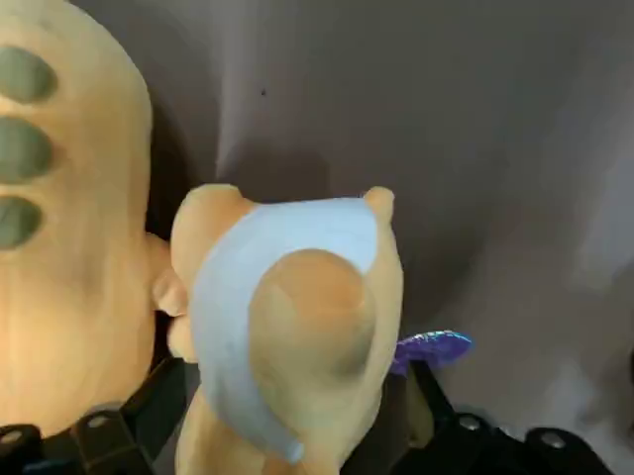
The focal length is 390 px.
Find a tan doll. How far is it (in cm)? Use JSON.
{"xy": [84, 276], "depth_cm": 17.4}
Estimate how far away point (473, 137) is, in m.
0.26
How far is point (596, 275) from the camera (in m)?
0.30
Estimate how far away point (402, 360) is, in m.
0.31
